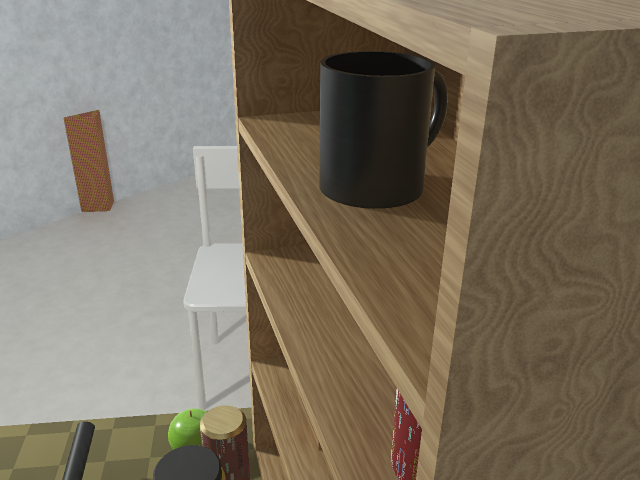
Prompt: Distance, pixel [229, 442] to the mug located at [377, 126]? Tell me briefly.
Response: 442 mm

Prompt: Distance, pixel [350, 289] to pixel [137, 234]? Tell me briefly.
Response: 3221 mm

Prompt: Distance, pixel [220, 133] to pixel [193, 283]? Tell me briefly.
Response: 2260 mm

